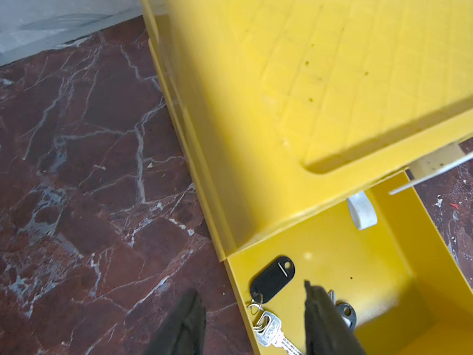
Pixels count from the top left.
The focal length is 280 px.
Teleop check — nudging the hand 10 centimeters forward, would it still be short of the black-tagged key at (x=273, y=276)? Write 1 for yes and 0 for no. 1
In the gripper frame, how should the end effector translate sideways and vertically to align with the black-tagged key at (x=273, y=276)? right: 1.9 centimeters / down: 13.7 centimeters
